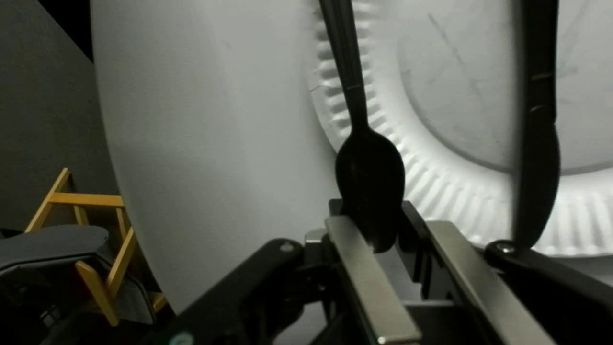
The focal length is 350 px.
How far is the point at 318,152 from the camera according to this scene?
0.224 metres

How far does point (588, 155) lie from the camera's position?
0.577 feet

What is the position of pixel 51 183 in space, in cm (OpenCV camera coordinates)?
(-133.3, 4.7, 183.4)

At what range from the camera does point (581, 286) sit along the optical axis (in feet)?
0.330

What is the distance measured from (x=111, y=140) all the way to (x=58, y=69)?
1.490 metres

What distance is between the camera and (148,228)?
12.69 inches

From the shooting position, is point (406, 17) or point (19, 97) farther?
point (19, 97)

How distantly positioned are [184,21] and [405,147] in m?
0.148

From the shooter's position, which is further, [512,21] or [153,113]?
[153,113]

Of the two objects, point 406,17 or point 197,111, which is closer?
point 406,17

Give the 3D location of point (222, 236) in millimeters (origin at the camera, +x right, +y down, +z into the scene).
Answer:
(-72, 53, 297)

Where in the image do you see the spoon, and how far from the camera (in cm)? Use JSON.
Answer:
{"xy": [370, 167], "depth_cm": 15.1}

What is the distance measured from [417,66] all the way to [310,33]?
5.7cm

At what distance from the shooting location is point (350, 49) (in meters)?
0.140

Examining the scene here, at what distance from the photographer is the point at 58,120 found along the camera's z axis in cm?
157.4

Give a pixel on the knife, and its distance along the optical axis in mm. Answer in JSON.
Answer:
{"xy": [539, 143], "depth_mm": 177}

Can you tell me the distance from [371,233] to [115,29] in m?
0.202

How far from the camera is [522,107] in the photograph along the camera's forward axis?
0.173m

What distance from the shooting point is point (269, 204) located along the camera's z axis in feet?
0.857
